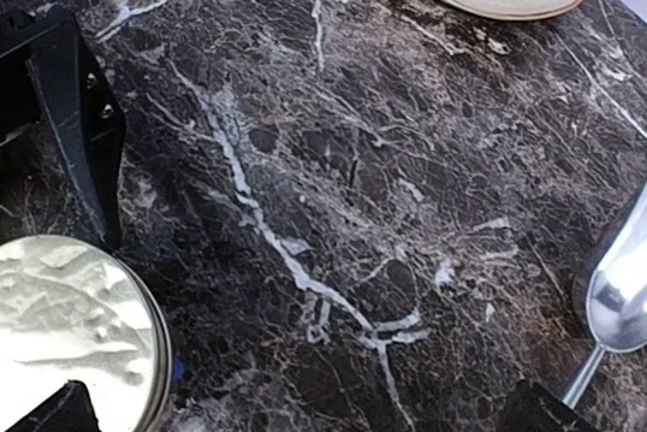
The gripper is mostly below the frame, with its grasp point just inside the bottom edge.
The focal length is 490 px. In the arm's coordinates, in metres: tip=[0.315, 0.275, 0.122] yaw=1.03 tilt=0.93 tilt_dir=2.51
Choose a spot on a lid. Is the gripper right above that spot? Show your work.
Lid: at (48, 310)
Going straight down, the gripper lands at: (268, 408)
Offset right in the image: about -0.076 m
Offset up in the image: about 0.026 m
Image right, in the arm's axes = (cos(yaw), sin(yaw)) = (cos(1.03), sin(1.03)) = (0.515, 0.857)
Image up, in the arm's axes = (-sin(yaw), cos(yaw)) = (-0.857, 0.515)
Move = offset right * image right + offset up * image up = -0.076 * (0.515, 0.857) + 0.026 * (-0.857, 0.515) = (-0.061, -0.052) m
Goal = tip + move = (0.315, 0.275) + (-0.061, -0.052) = (0.254, 0.223) m
Distance to move = sqrt((-0.061)^2 + (-0.052)^2) = 0.080 m
Lined up (within 0.02 m)? 0.080 >= 0.02, so no
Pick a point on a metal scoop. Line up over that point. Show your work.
Metal scoop: at (643, 264)
Going straight down, the gripper lands at: (268, 408)
Offset right in the image: about 0.181 m
Offset up in the image: about 0.052 m
Image right, in the arm's axes = (cos(yaw), sin(yaw)) = (cos(1.03), sin(1.03)) = (0.515, 0.857)
Image up, in the arm's axes = (-sin(yaw), cos(yaw)) = (-0.857, 0.515)
Move = offset right * image right + offset up * image up = 0.181 * (0.515, 0.857) + 0.052 * (-0.857, 0.515) = (0.049, 0.182) m
Goal = tip + move = (0.315, 0.275) + (0.049, 0.182) = (0.364, 0.457) m
Distance to move = sqrt(0.049^2 + 0.182^2) = 0.188 m
Lined up before the move (within 0.02 m)? 0.188 >= 0.02, so no
